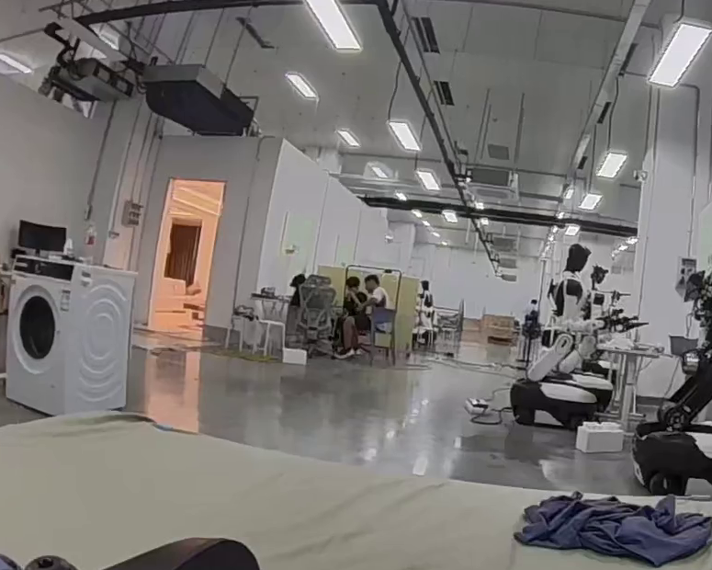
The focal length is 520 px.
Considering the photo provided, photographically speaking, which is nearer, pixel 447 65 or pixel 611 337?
pixel 611 337

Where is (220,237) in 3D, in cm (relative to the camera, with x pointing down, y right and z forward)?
(-69.2, -205.6, 786.8)

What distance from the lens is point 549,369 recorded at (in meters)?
4.133

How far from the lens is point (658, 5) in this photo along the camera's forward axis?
5403mm

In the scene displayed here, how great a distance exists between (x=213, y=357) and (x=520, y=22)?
611.2 centimetres

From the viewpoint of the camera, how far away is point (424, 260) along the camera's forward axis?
8371 millimetres

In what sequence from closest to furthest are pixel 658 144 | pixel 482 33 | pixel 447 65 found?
pixel 658 144 < pixel 482 33 < pixel 447 65

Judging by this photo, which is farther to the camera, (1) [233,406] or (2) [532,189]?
(2) [532,189]

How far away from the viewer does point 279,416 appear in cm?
396.3

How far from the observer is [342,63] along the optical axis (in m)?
8.151

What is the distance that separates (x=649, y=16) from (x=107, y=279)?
22.737ft

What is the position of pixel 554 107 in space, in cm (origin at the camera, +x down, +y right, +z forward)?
(-310.6, 322.3, 817.4)

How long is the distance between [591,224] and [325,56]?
508.1cm

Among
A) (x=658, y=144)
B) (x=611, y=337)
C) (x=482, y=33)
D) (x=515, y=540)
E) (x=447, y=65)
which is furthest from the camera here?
(x=447, y=65)

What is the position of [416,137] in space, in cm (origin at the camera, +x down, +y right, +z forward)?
(-242.9, 91.2, 847.4)

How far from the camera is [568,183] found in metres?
8.221

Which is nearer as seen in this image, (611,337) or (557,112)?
(611,337)

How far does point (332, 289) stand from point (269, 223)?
1.364m

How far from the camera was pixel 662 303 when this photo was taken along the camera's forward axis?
18.096 feet

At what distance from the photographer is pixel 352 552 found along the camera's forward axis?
0.746 meters

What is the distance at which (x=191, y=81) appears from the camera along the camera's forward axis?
6607 millimetres

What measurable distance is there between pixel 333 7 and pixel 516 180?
5092 millimetres

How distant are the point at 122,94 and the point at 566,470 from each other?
7867 millimetres
